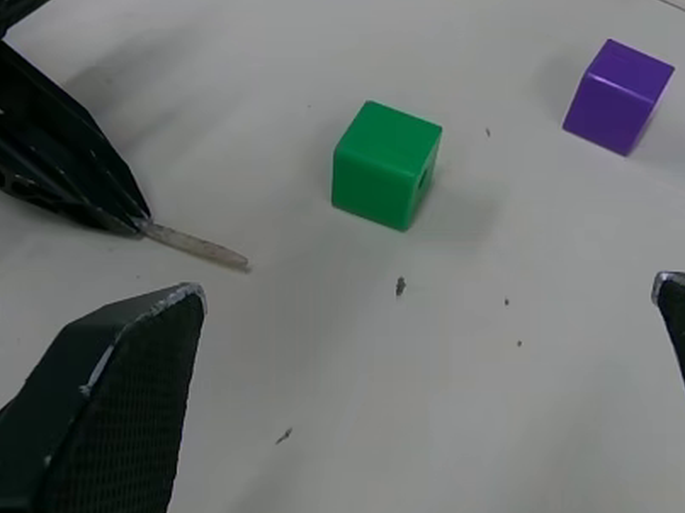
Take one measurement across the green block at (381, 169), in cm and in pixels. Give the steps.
Physical size ≈ 3.9 cm
Edges: (364, 219), (402, 111)
Size in pixels = √((402 − 364)² + (219 − 111)²) = 114 px
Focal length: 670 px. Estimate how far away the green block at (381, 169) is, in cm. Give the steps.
Depth = focal length × physical size ÷ size in pixels = 670 × 3.9 ÷ 114 = 22.9 cm
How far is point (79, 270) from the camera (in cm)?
21.4
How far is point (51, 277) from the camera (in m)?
0.211
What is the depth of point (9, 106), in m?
0.210
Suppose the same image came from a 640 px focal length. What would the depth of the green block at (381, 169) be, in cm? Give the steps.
Depth = focal length × physical size ÷ size in pixels = 640 × 3.9 ÷ 114 = 21.9 cm
